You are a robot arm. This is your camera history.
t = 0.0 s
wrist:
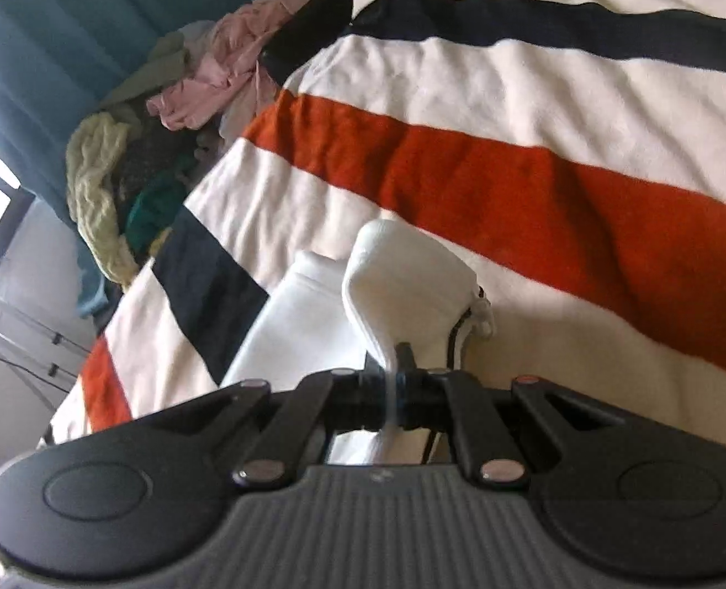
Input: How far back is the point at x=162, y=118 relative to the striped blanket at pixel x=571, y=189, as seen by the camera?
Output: 76.3 centimeters
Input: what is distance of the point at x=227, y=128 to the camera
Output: 98.9 centimeters
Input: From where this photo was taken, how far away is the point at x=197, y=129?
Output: 102.7 centimeters
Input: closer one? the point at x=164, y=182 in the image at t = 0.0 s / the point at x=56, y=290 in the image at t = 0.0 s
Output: The point at x=164, y=182 in the image at t = 0.0 s
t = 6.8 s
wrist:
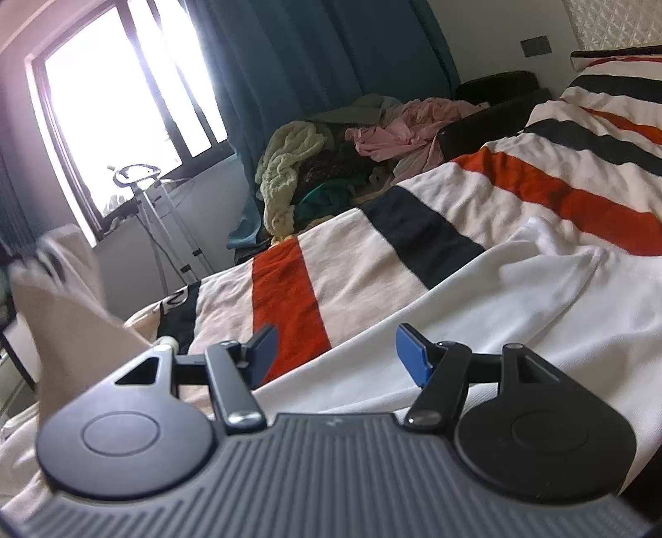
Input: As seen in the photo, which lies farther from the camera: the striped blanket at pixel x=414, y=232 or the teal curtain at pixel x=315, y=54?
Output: The teal curtain
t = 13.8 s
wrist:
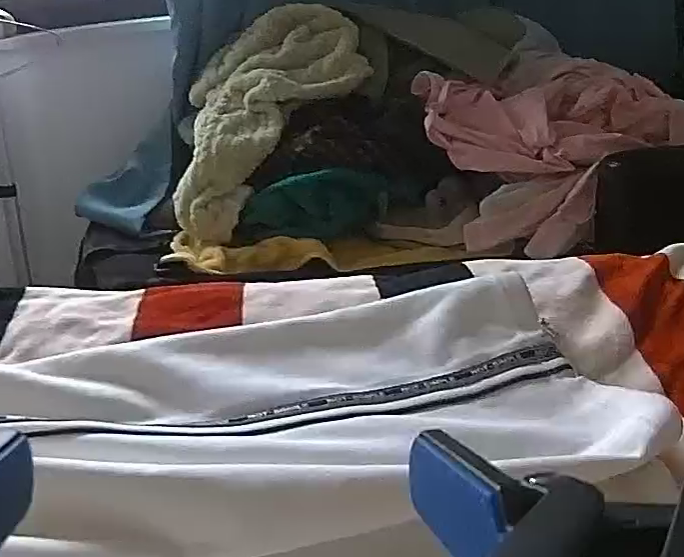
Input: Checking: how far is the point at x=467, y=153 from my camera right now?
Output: 129.9 centimeters
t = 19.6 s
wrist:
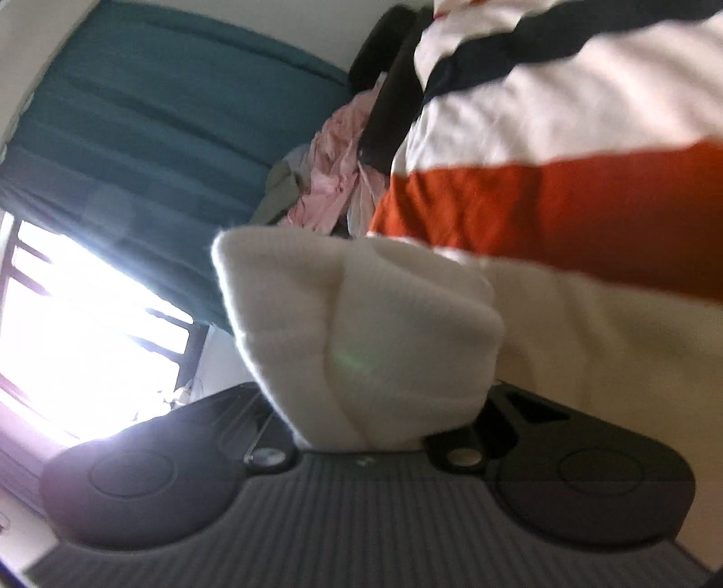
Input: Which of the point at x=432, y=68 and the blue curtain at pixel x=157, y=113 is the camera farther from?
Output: The blue curtain at pixel x=157, y=113
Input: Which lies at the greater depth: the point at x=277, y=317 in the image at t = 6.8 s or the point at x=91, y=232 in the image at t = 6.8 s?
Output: The point at x=91, y=232 in the image at t = 6.8 s
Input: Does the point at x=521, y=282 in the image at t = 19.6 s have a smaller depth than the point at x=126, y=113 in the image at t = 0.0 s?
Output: Yes
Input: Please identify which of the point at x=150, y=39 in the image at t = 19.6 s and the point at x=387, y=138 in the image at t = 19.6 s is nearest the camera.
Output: The point at x=387, y=138 in the image at t = 19.6 s
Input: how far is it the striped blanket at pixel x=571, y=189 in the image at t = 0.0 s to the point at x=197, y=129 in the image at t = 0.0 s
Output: 107.9 centimeters
